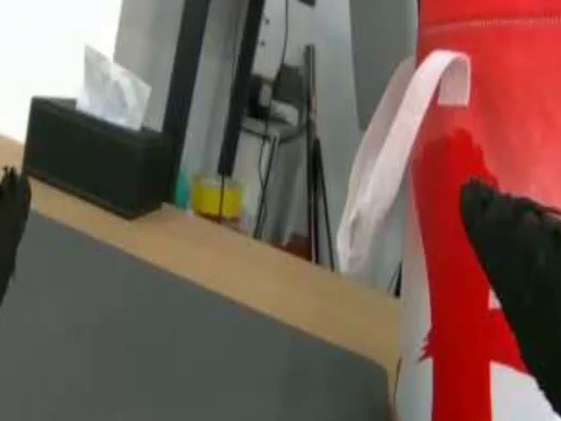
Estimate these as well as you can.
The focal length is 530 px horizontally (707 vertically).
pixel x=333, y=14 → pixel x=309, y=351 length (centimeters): 256.5
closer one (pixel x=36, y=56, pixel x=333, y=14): pixel x=36, y=56
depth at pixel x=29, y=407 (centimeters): 36.5
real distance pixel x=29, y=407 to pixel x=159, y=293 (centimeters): 21.9
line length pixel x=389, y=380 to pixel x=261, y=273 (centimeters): 22.1
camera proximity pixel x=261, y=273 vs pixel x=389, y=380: pixel x=389, y=380
